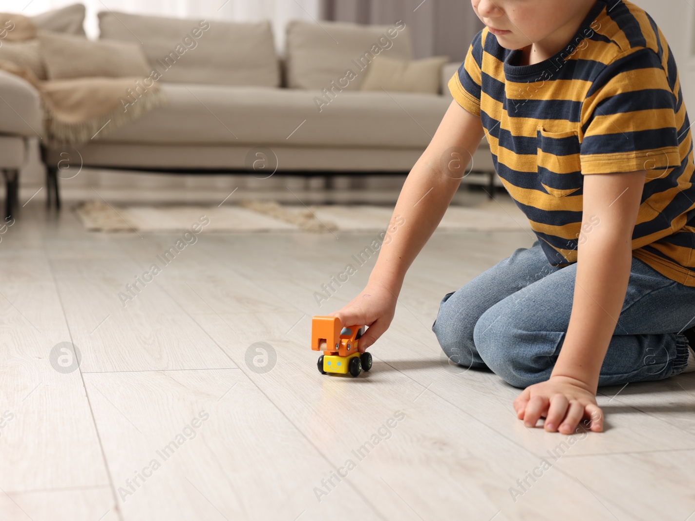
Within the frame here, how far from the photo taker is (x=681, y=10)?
13.4 feet

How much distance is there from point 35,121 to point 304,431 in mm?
1972

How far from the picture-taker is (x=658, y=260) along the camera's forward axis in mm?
831

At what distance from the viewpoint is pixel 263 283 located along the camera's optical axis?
1.44 metres

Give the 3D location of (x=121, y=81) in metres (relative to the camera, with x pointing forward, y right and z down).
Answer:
(2.78, -0.80, -0.63)

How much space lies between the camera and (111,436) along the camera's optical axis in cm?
66

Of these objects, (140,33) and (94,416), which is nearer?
(94,416)

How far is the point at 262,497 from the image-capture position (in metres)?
0.54

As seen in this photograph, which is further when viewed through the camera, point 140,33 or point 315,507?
point 140,33

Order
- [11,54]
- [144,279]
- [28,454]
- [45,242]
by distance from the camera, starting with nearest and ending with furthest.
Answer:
1. [28,454]
2. [144,279]
3. [45,242]
4. [11,54]

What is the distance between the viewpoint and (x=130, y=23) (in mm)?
3383

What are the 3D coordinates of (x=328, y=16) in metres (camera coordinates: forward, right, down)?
(4.18, -0.10, -1.30)

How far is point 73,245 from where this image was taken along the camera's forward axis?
1884 mm

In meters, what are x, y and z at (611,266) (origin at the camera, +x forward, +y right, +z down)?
(0.68, 0.23, 0.01)

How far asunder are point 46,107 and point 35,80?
129mm

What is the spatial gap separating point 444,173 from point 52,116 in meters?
2.06

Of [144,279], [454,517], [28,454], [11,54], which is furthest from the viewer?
[11,54]

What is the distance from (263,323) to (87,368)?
30 cm

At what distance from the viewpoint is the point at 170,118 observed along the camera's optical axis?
2.76m

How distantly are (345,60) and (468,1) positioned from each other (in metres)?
1.04

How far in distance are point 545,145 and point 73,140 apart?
7.22 feet

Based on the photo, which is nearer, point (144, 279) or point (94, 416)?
point (94, 416)

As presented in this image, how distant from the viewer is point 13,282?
1.38m
